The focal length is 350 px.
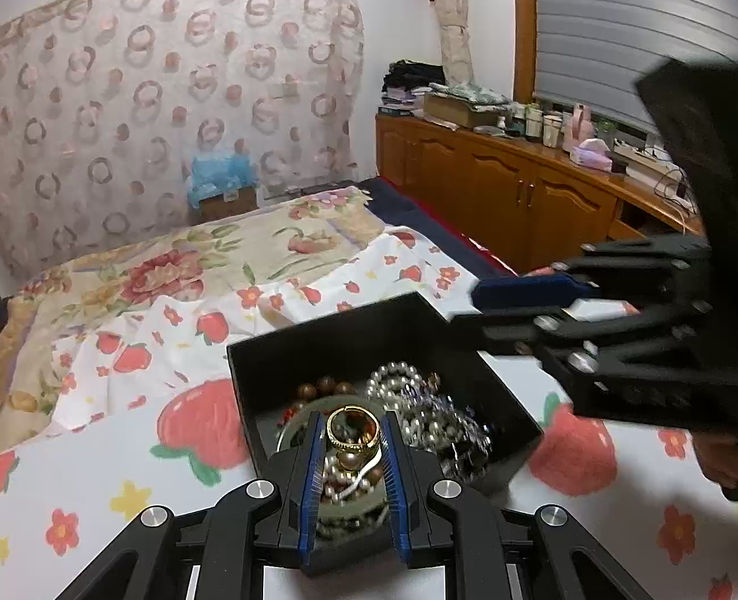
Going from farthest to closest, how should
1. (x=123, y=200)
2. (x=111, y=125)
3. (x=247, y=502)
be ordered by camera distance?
(x=123, y=200), (x=111, y=125), (x=247, y=502)

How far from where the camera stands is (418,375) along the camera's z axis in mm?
229

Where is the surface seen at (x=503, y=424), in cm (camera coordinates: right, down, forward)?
(7.4, 6.6, 17.1)

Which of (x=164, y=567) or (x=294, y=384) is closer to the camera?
(x=164, y=567)

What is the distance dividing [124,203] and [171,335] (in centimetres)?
137.0

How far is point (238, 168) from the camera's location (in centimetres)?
170.1

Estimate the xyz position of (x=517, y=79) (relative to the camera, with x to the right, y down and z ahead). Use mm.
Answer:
(793, -1195, 1479)

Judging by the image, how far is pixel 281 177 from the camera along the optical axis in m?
1.903

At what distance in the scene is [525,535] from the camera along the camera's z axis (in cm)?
6.2

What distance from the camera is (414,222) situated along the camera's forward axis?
110.6 cm

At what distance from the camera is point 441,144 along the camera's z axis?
5.360 feet

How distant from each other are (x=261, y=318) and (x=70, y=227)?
63.00 inches

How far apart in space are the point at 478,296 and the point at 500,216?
1441 millimetres

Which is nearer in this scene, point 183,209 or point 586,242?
point 586,242

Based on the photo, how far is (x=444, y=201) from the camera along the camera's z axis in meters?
1.763

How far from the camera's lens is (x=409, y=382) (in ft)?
0.740

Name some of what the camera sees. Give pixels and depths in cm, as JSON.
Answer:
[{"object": "black open box", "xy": [411, 332], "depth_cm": 23.9}, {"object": "pearl", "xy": [348, 460], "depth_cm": 16.8}]

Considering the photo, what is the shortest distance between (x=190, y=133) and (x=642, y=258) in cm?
196.5
